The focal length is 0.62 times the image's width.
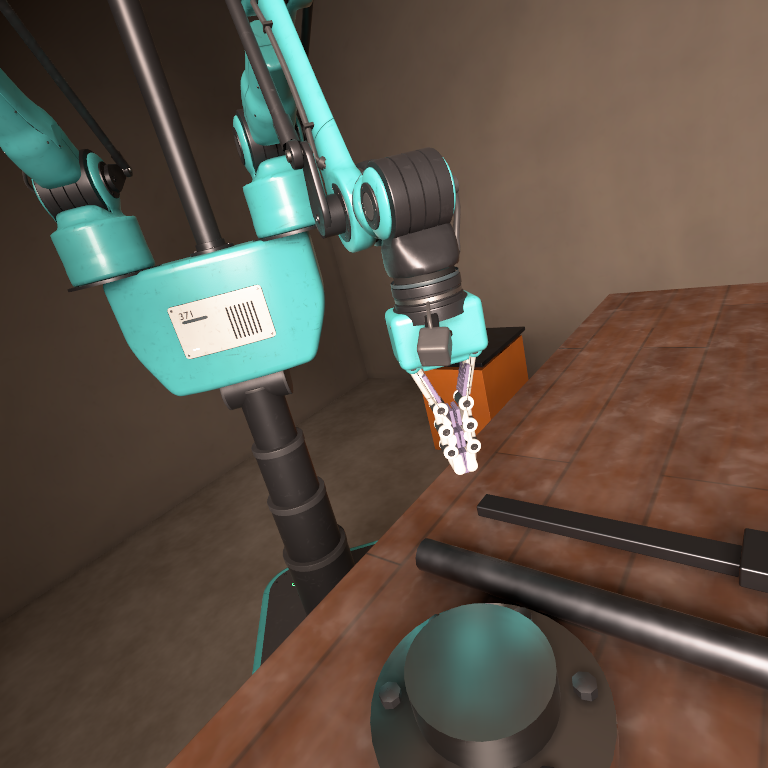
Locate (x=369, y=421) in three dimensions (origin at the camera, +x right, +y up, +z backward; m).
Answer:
(-0.090, -0.233, -3.034)

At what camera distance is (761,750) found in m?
0.290

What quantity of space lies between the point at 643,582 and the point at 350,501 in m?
1.913

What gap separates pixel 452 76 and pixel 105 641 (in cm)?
294.5

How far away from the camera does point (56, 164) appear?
0.781 metres

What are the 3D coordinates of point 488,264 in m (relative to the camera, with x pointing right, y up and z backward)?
(0.600, 0.686, -2.806)

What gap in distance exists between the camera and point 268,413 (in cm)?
105.3

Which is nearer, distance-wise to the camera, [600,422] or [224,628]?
[600,422]

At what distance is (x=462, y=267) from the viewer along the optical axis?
9.559 feet

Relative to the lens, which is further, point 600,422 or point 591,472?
point 600,422

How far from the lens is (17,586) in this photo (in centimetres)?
208.9

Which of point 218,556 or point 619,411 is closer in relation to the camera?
point 619,411

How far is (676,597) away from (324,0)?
3.334 metres

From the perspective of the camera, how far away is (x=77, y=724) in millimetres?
1486

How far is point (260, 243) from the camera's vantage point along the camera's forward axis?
896 mm

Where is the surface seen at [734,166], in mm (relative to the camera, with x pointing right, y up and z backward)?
(1426, 885, -1988)

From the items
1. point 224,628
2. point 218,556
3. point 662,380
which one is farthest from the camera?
point 218,556

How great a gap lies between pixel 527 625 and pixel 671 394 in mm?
497

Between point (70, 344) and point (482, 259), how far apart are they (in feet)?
7.033

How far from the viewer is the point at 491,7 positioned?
226.2cm

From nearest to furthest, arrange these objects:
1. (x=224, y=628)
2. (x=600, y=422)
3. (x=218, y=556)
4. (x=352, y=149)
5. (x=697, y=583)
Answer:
1. (x=697, y=583)
2. (x=600, y=422)
3. (x=224, y=628)
4. (x=218, y=556)
5. (x=352, y=149)

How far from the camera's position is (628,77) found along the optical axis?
2071 mm

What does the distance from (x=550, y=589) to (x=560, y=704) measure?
0.096 metres
